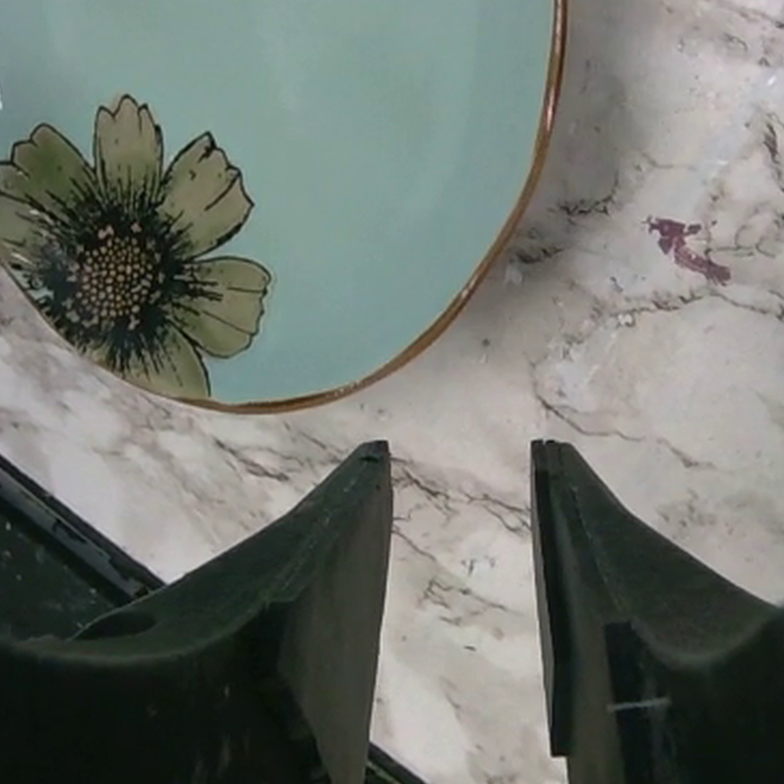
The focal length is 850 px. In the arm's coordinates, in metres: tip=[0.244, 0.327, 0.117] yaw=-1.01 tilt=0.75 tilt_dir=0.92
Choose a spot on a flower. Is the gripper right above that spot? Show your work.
Flower: at (108, 237)
Where the gripper would land: (592, 356)
Gap right in the picture ≈ -0.140 m
Gap up in the picture ≈ 0.037 m
Picture right, in the arm's axes = (cos(yaw), sin(yaw)) = (cos(-1.01), sin(-1.01)) = (0.532, -0.847)
Picture up, in the arm's axes = (-sin(yaw), cos(yaw)) = (0.847, 0.532)
Move = gap right × picture right + gap up × picture up = -0.140 × (0.532, -0.847) + 0.037 × (0.847, 0.532) = (-0.043, 0.138) m
New position = tip + move = (0.244, 0.327) + (-0.043, 0.138) = (0.201, 0.465) m
Distance to move = √((-0.043)² + 0.138²) = 0.145 m
Lined up (within 0.02 m)? 0.145 ≥ 0.02, so no
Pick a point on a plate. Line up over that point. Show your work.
Plate: at (250, 67)
Where the gripper would land: (592, 356)
Gap right in the picture ≈ -0.082 m
Gap up in the picture ≈ 0.081 m
Picture right, in the arm's axes = (cos(yaw), sin(yaw)) = (cos(-1.01), sin(-1.01)) = (0.532, -0.847)
Picture up, in the arm's axes = (-sin(yaw), cos(yaw)) = (0.847, 0.532)
Move = gap right × picture right + gap up × picture up = -0.082 × (0.532, -0.847) + 0.081 × (0.847, 0.532) = (0.025, 0.113) m
New position = tip + move = (0.244, 0.327) + (0.025, 0.113) = (0.269, 0.440) m
Distance to move = √(0.025² + 0.113²) = 0.116 m
Lined up before moving (within 0.02 m)? 0.116 ≥ 0.02, so no
